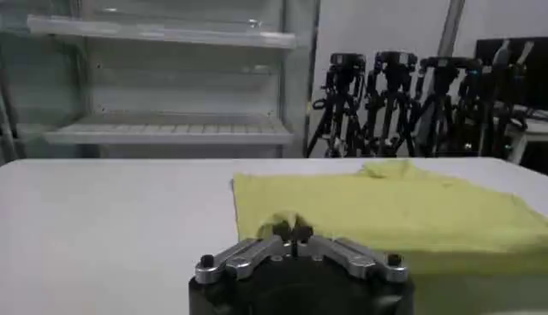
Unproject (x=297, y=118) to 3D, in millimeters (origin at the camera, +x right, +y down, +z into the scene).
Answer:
(89, -168, 1117)

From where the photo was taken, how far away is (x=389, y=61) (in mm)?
1277

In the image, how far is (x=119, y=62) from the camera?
127.4 centimetres

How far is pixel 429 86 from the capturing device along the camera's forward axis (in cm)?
150.0

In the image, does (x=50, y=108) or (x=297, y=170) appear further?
(x=50, y=108)

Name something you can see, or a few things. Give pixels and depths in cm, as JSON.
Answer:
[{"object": "T-shirt", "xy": [402, 210], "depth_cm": 45.7}]

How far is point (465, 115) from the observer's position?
4.224 feet

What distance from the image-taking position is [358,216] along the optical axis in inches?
17.02

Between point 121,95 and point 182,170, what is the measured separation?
0.962 m

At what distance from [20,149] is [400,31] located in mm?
1910

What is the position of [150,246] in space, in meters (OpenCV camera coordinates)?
(-0.154, 0.105, 0.348)

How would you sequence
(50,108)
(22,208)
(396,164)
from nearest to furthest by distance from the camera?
(22,208), (396,164), (50,108)

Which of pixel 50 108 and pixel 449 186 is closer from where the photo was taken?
pixel 449 186

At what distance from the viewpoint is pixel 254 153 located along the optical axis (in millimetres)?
1442

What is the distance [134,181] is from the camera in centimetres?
51.5

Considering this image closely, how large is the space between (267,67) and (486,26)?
4.843 ft

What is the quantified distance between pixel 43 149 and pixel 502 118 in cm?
193.6

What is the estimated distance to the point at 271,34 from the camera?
1.036 metres
